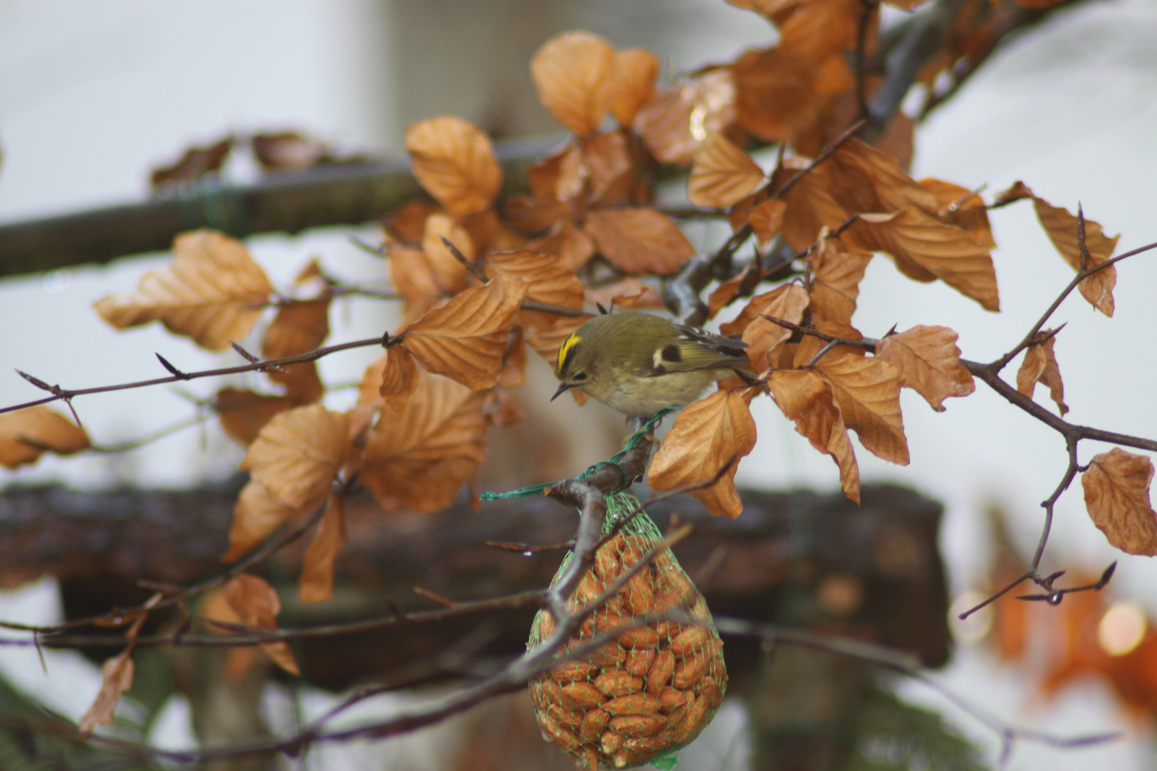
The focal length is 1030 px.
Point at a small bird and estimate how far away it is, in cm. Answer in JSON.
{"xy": [643, 362], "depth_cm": 48.3}
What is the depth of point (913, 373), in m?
0.298
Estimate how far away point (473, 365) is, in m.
0.320
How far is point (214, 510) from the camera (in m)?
0.594
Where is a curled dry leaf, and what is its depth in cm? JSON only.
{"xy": [197, 293], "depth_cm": 38.9}
